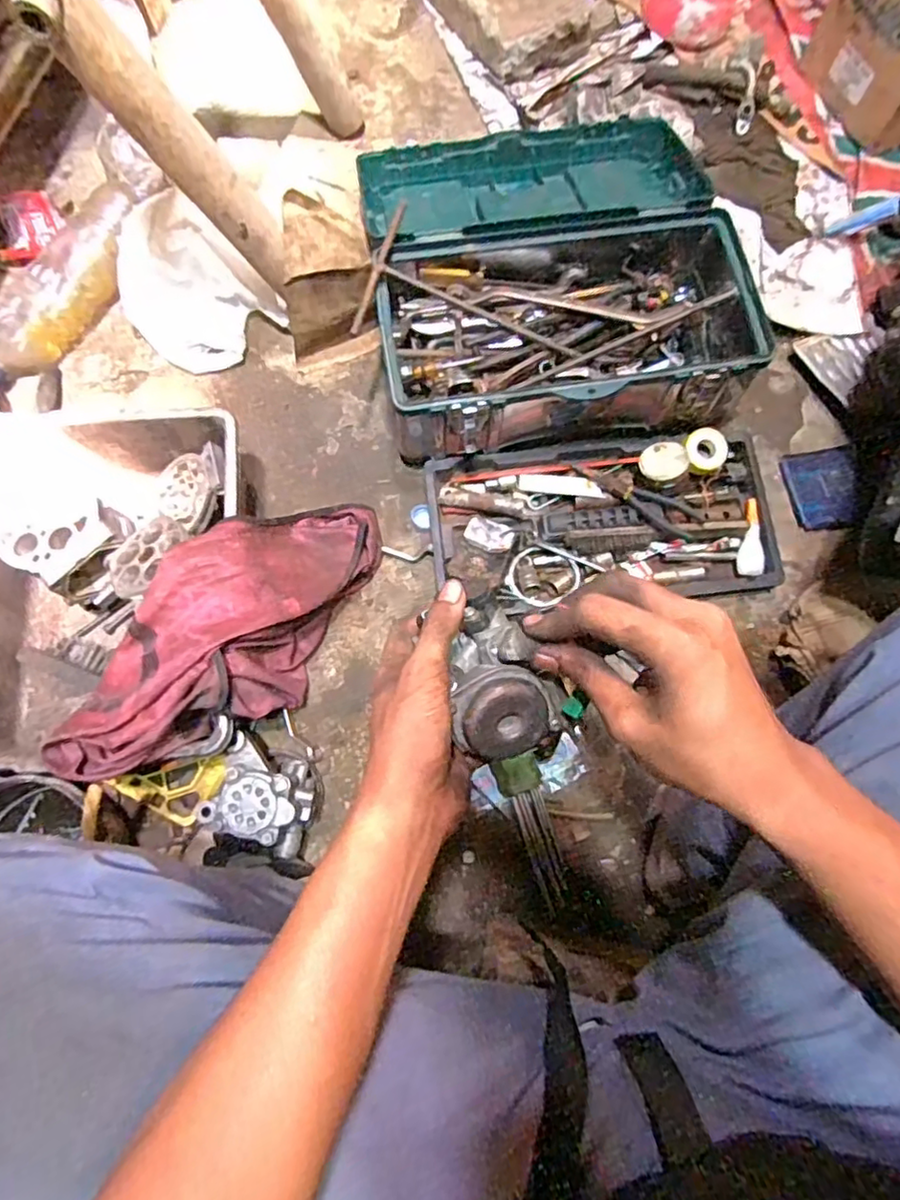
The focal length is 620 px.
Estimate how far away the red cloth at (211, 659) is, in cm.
68.9
